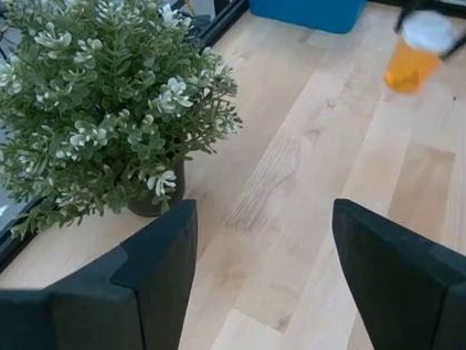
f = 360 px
[request] If a cursor that belongs on the white cap at [426, 29] sat on the plant at [105, 97] instead, which way would it be off, left or right?
[reply] left
[request] Would nudging the white cap at [426, 29] leftward in the camera's view give it more room from the plant at [105, 97]?
[reply] no
[request] Scrolling through this picture from its lower end, which of the white cap at [426, 29] or the plant at [105, 97] do you come across first?
[reply] the plant
